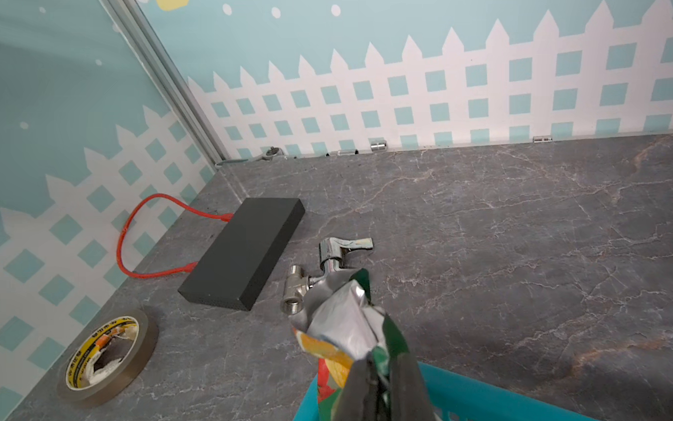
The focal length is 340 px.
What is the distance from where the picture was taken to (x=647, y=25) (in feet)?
1.145

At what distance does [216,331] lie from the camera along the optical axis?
16.60 inches

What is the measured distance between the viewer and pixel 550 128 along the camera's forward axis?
1.540 ft

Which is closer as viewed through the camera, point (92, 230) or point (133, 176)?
point (92, 230)

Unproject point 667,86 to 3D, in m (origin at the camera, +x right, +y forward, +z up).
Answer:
(0.439, 0.379, 0.152)

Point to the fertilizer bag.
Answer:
(346,319)

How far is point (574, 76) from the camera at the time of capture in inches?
16.31

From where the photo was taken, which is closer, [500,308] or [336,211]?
[500,308]

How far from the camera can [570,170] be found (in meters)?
0.395

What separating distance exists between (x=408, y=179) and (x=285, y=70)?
271mm

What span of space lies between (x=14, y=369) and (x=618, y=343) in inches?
27.13

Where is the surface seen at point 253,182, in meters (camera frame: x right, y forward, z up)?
(-0.144, 0.631, 0.049)

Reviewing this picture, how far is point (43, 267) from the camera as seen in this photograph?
1.701 feet

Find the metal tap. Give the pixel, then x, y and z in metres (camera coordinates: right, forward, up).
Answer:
[334, 249], at (0.000, 0.409, -0.042)

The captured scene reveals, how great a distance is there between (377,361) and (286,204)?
423 millimetres

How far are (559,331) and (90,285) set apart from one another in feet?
2.083

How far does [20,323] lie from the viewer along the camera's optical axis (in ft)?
1.642

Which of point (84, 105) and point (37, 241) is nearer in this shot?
point (37, 241)

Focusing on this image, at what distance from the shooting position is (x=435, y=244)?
1.287ft
